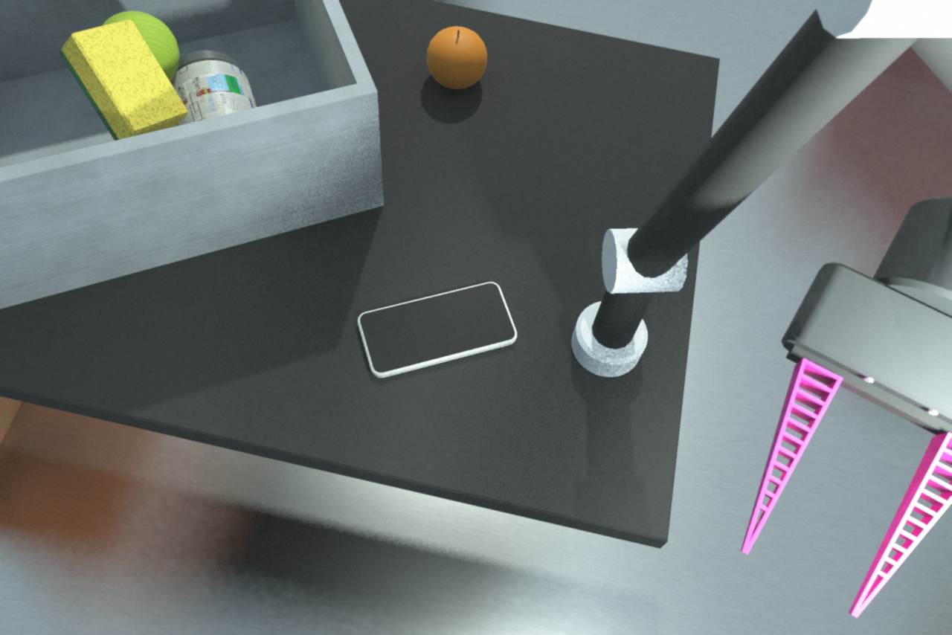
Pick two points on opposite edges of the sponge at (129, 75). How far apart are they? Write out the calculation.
Physical size ≈ 6.9 cm
Opposite edges: (90, 100), (155, 60)
Apparent size = √((155 − 90)² + (100 − 60)²) = 76 px
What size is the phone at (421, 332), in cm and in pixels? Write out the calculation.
Physical size ≈ 14.4 cm
Opposite edges: (364, 347), (508, 310)
Apparent size = √((508 − 364)² + (347 − 310)²) = 149 px
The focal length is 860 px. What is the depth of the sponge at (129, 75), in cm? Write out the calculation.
Depth = focal length × physical size / apparent size = 860 × 6.9 / 76 = 78.1 cm
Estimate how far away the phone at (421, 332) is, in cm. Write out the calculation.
Depth = focal length × physical size / apparent size = 860 × 14.4 / 149 = 83.1 cm
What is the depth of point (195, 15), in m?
0.96
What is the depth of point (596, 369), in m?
0.81
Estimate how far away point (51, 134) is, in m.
0.92
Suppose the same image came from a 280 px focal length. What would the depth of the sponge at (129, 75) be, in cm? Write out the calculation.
Depth = focal length × physical size / apparent size = 280 × 6.9 / 76 = 25.4 cm
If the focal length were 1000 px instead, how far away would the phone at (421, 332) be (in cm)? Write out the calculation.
Depth = focal length × physical size / apparent size = 1000 × 14.4 / 149 = 96.6 cm
